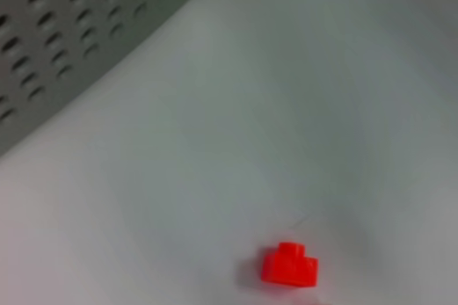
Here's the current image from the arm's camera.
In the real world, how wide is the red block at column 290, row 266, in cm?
2.0 cm

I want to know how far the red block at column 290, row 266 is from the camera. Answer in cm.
18.0 cm

